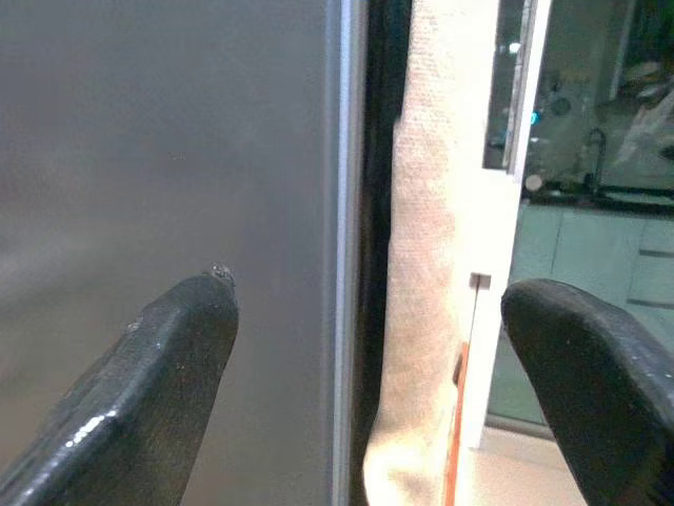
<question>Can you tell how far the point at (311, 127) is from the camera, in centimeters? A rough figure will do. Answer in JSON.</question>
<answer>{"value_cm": 15}</answer>
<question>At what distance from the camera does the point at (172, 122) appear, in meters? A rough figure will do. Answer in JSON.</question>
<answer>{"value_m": 0.17}</answer>
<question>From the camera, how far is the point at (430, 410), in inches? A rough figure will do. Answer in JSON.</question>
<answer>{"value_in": 8}</answer>
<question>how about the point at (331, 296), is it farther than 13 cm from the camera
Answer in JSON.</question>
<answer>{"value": true}</answer>
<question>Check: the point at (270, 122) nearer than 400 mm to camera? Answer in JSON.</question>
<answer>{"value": true}</answer>
